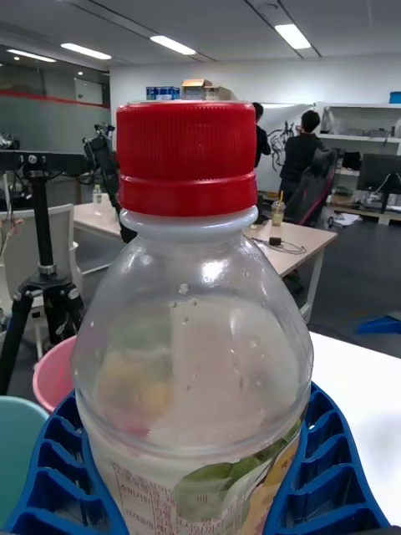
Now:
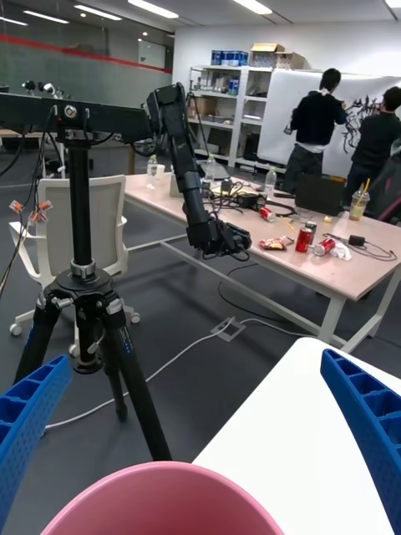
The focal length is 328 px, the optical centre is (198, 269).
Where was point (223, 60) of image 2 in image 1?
[157, 95]
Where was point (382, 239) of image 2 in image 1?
[296, 238]
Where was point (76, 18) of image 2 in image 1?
[10, 61]
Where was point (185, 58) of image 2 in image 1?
[121, 94]
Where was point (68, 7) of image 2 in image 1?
[1, 51]
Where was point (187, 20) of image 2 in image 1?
[120, 60]
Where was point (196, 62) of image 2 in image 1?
[132, 97]
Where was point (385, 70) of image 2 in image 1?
[299, 99]
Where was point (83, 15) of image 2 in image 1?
[16, 58]
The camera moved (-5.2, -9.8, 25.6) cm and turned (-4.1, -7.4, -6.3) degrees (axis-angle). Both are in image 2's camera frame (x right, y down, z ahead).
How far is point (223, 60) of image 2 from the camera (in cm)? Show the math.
Match in image 1: (157, 95)
Lens distortion: small
Without the rotation = (157, 95) rotated by (4.1, 7.4, 6.3) degrees = (220, 63)
Disparity in x = 220 - 223 = -3 px, too small to triangulate
Depth by eye ≈ 652.6 cm
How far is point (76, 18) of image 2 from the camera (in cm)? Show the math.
Match in image 1: (10, 61)
Lens distortion: small
Without the rotation = (10, 61) rotated by (4.1, 7.4, 6.3) degrees = (79, 23)
Disparity in y = 23 - 18 = 5 px, too small to triangulate
Depth by eye ≈ 605.0 cm
